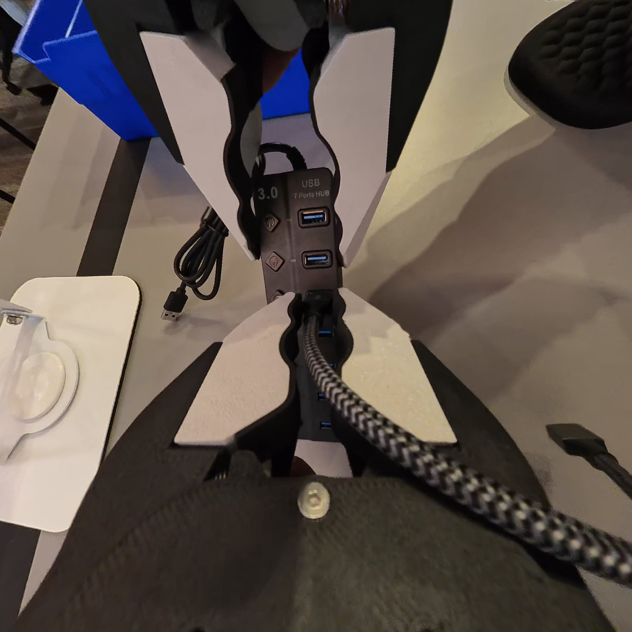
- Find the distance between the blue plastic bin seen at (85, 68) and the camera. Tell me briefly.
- The distance between the lens and the blue plastic bin seen at (85, 68) is 24.8 cm.
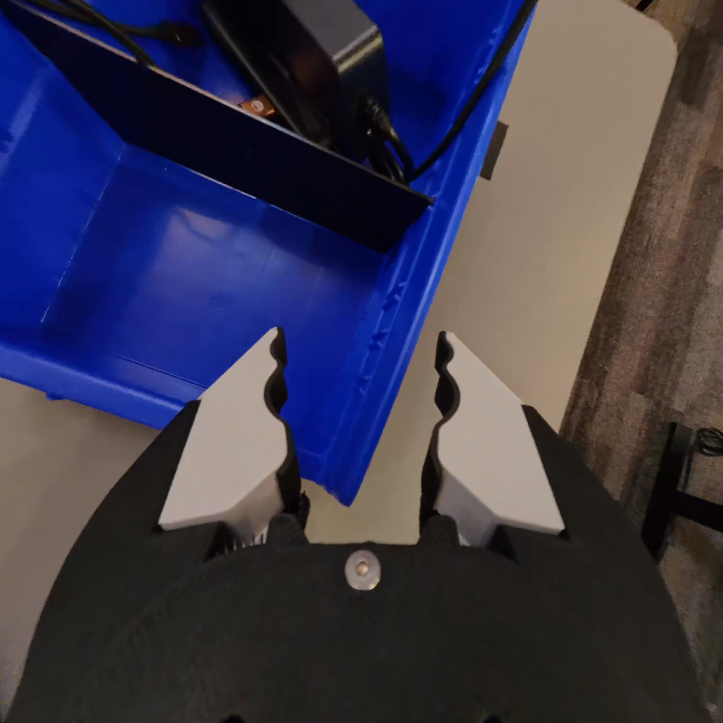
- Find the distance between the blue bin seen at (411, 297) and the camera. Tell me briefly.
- The distance between the lens and the blue bin seen at (411, 297) is 12.7 cm.
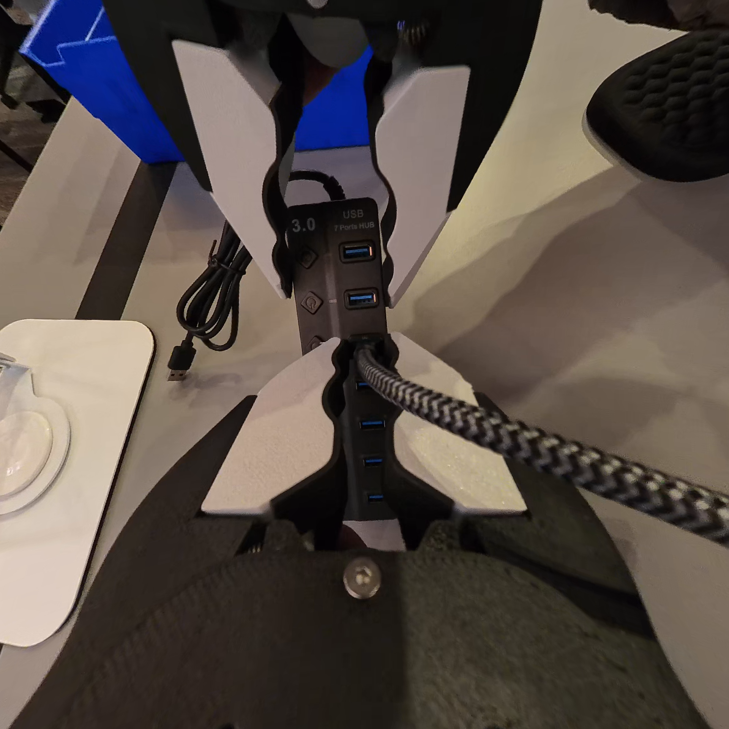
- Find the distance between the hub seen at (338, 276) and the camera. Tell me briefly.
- The distance between the lens and the hub seen at (338, 276) is 14.8 cm.
